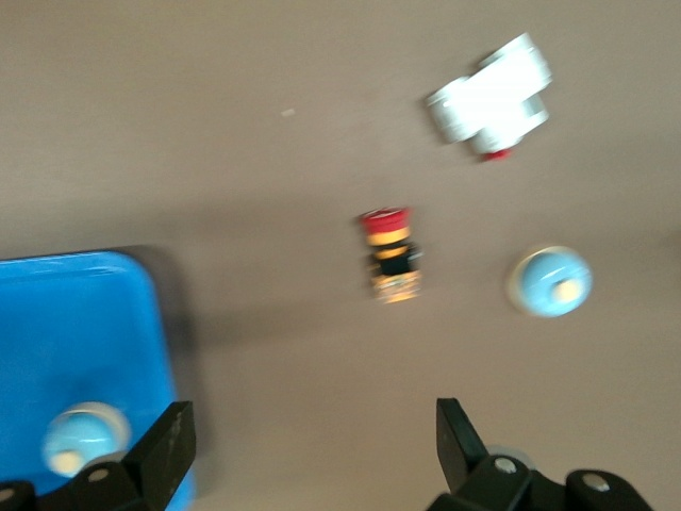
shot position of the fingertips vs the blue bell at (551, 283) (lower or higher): lower
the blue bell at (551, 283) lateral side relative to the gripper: right
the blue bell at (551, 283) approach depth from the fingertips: 7.5 in
